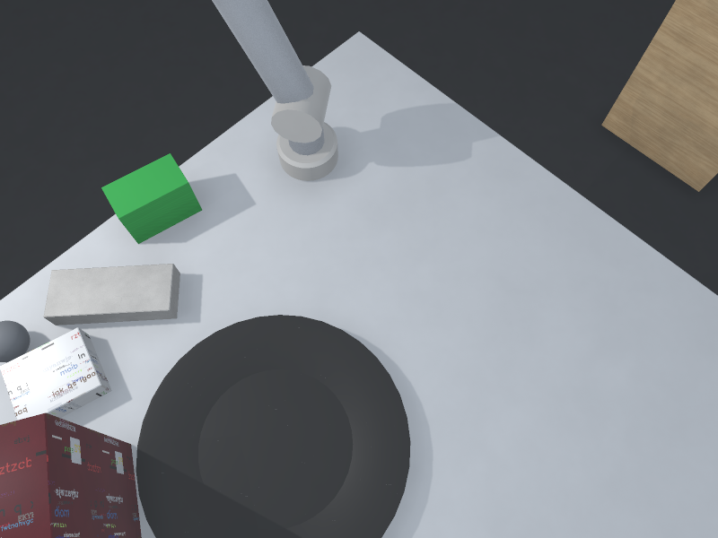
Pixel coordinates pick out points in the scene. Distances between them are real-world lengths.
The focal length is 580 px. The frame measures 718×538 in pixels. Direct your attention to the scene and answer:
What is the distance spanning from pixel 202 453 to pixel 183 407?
4.9 centimetres

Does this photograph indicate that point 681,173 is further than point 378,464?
Yes

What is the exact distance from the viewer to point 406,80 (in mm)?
763

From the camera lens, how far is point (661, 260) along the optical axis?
25.76 inches

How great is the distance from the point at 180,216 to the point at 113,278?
0.104m

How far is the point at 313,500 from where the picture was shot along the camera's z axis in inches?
21.60

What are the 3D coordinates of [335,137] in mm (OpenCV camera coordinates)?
(-28, -155, 685)

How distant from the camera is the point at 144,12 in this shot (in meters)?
1.823

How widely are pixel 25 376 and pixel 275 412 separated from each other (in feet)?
0.818

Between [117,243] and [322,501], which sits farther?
[117,243]

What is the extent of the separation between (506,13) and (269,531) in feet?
5.708

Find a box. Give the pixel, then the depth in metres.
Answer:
[112, 294], 0.610 metres

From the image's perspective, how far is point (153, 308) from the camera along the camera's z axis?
0.603 metres

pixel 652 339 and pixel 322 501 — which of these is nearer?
pixel 322 501

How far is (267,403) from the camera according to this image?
586mm

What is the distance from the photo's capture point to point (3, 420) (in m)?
0.584

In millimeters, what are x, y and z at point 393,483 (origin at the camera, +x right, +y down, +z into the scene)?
(32, 202, 545)

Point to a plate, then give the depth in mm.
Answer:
(274, 437), 573 mm

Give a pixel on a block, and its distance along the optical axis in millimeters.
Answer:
[153,198], 620 millimeters

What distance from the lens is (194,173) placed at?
704 millimetres
